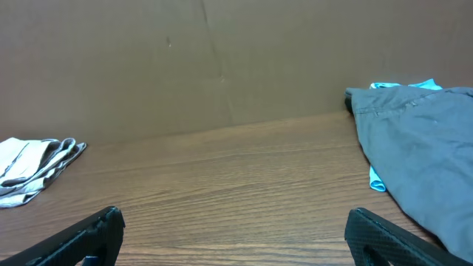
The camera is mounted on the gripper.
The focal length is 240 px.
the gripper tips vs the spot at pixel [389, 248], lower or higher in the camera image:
Higher
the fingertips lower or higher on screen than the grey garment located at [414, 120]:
Lower
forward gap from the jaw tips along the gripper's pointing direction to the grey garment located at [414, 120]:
0.302 meters
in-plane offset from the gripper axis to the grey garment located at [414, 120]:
Right by 0.302 meters, down by 0.077 meters
